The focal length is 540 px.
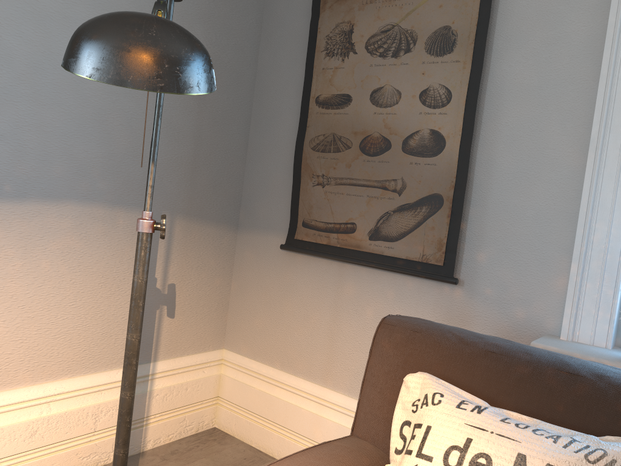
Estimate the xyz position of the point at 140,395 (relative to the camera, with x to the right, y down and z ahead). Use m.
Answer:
(-0.68, 0.66, 2.14)

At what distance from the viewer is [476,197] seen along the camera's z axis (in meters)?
1.82

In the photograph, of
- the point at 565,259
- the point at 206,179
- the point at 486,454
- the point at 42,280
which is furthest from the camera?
the point at 206,179

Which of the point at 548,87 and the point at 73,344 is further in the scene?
the point at 73,344

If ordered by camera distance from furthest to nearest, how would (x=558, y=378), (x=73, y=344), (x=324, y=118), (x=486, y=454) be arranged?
(x=324, y=118) > (x=73, y=344) > (x=558, y=378) > (x=486, y=454)

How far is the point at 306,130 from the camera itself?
2.23 m

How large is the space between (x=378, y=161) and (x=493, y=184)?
436 millimetres

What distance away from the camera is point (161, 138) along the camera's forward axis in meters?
2.11

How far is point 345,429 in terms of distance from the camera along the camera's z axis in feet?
6.76

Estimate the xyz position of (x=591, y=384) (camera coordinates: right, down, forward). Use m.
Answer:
(0.56, 0.31, 1.07)

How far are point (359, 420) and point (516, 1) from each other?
141 centimetres

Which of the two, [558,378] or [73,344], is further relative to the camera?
[73,344]

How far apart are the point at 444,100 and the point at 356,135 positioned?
0.37 metres

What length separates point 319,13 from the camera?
220cm

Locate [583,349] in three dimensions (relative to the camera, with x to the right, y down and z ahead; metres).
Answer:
(0.77, 0.34, 1.51)

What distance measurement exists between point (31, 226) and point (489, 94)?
5.17 ft

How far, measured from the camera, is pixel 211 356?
8.06 feet

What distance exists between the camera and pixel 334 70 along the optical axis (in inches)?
84.5

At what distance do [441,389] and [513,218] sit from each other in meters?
0.81

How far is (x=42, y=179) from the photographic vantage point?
1764mm

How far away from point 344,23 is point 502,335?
4.29 feet

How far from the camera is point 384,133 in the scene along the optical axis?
78.8 inches

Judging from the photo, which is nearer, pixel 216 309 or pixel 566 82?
pixel 566 82
